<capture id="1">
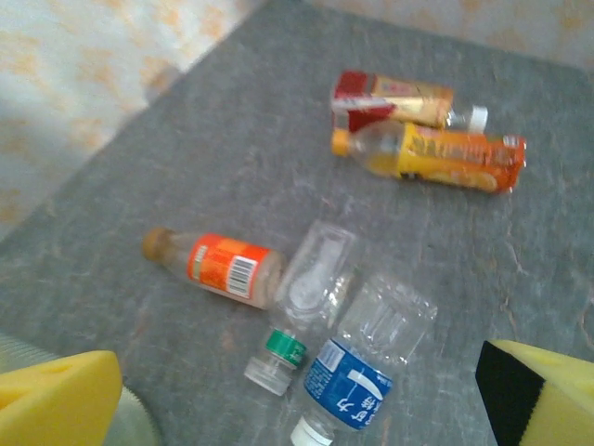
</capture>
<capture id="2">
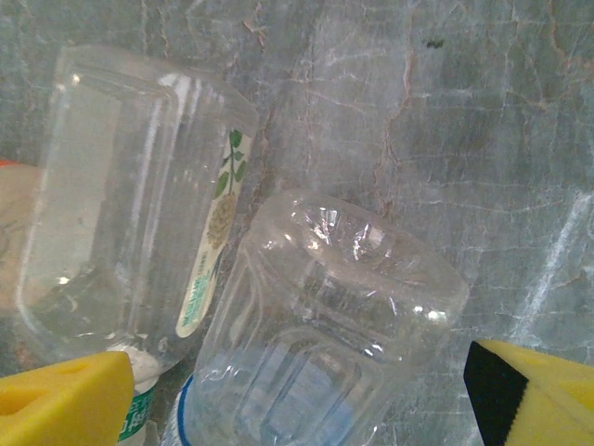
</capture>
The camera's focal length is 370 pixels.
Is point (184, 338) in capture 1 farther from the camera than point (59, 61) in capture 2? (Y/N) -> Y
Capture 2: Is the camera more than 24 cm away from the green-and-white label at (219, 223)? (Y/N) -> N
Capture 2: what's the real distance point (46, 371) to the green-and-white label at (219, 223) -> 6.7 cm
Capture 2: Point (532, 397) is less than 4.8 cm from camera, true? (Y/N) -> N
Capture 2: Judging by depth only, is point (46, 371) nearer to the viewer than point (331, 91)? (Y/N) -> Y
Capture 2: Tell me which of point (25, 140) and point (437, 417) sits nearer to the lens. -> point (437, 417)
